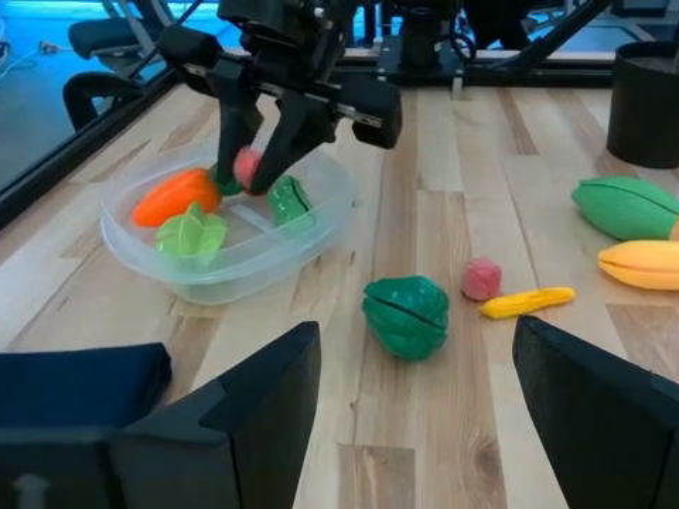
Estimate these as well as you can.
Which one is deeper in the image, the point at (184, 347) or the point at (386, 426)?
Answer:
point at (184, 347)
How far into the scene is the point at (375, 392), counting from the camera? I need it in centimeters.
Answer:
26.1
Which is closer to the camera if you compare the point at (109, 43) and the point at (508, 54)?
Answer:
point at (508, 54)
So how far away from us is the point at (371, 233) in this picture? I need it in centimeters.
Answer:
37.8
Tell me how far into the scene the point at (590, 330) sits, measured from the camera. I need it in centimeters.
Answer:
28.6
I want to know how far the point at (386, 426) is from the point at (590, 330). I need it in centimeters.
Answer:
15.1
